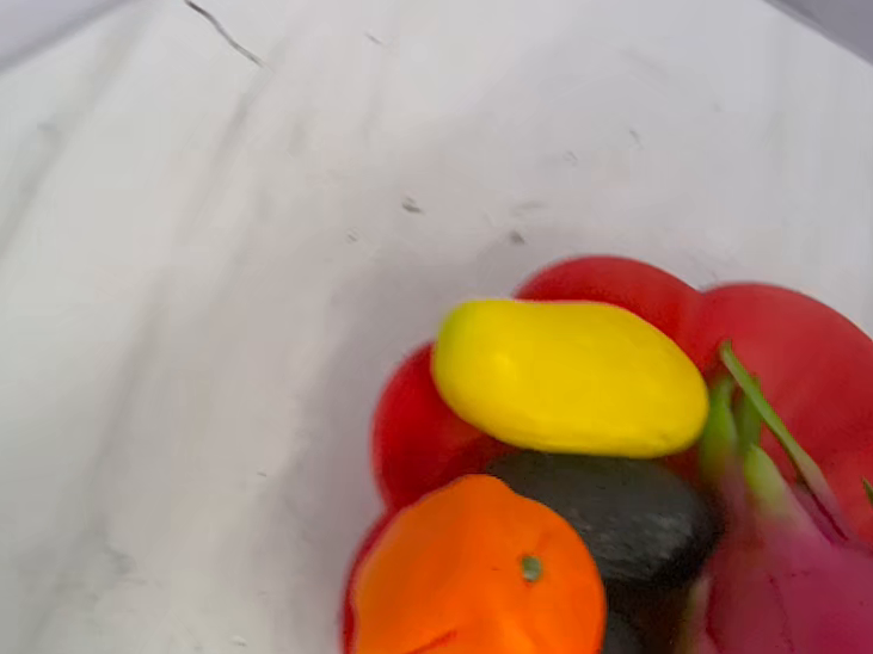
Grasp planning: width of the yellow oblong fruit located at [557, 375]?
Roughly 2.0 in.

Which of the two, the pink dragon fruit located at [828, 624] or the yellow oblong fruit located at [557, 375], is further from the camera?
The yellow oblong fruit.

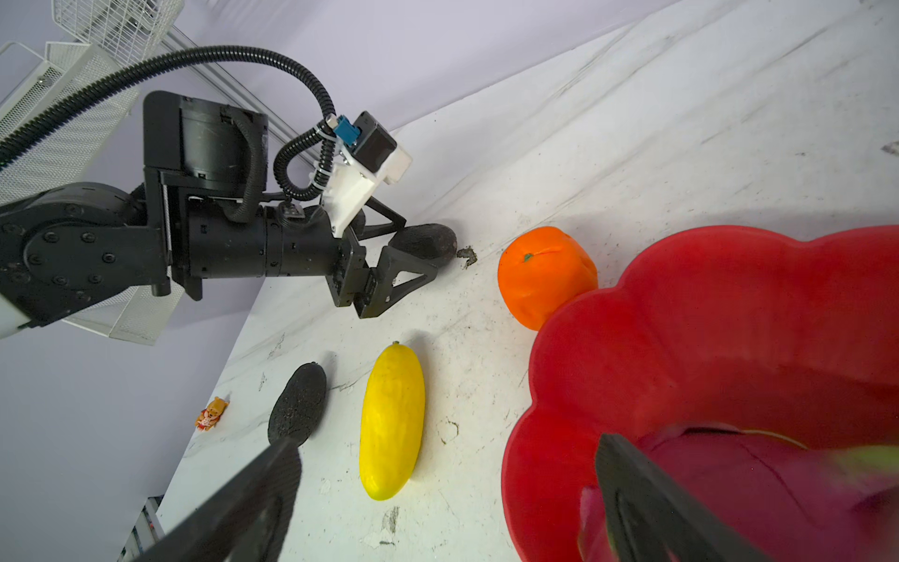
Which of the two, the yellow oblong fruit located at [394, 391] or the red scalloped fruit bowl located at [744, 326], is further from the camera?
The yellow oblong fruit.

